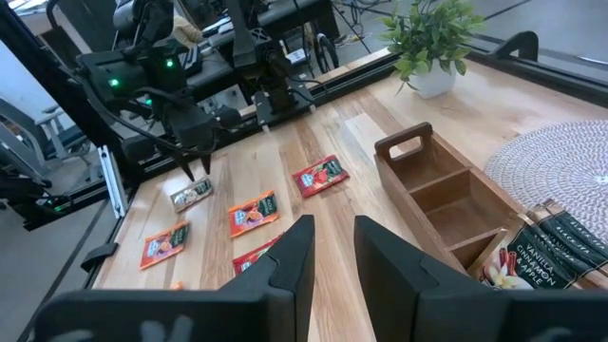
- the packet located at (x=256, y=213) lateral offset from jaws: 8 centimetres left
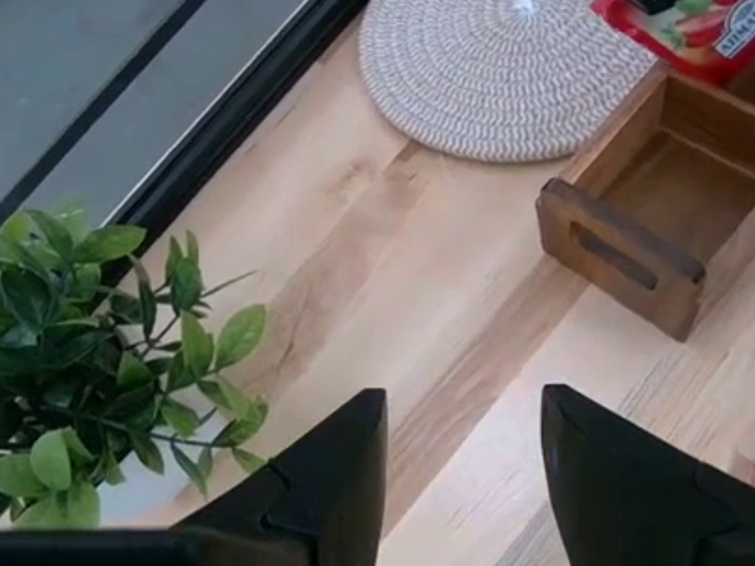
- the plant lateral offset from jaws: 14 centimetres left
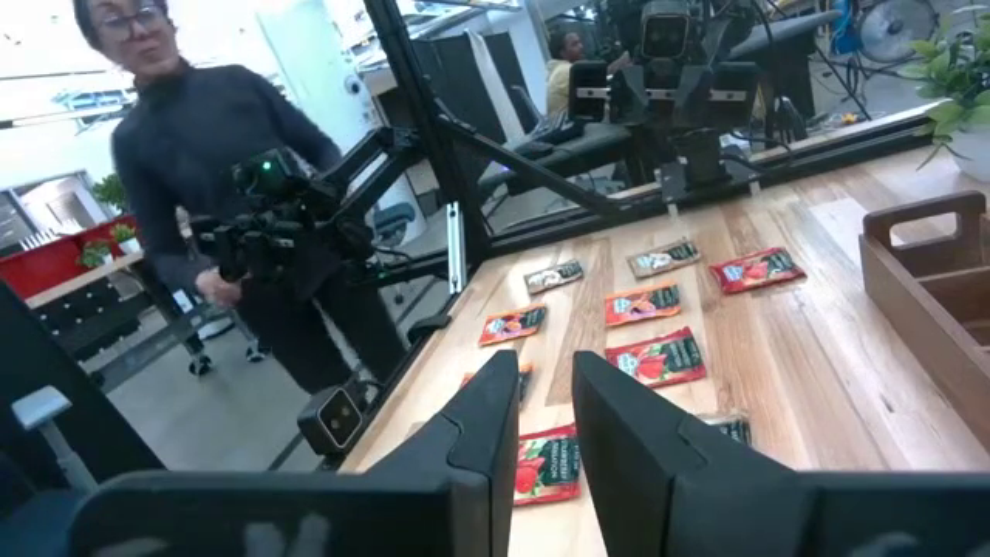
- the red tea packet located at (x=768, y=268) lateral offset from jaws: 25 centimetres right
